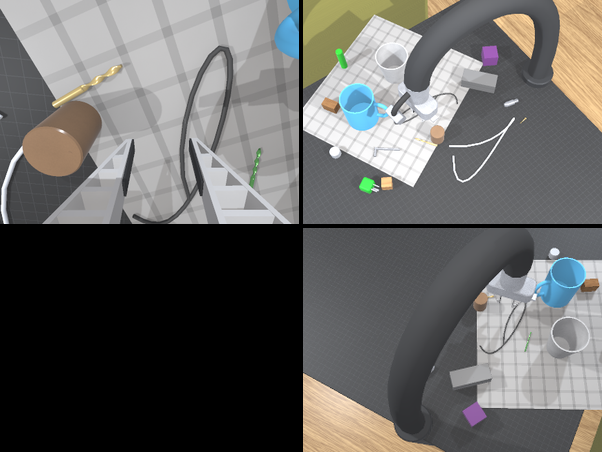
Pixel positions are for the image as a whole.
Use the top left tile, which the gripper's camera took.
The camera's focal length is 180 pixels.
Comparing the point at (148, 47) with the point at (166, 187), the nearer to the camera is the point at (148, 47).
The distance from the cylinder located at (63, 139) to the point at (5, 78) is 0.081m.
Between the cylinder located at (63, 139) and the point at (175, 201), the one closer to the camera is the cylinder located at (63, 139).
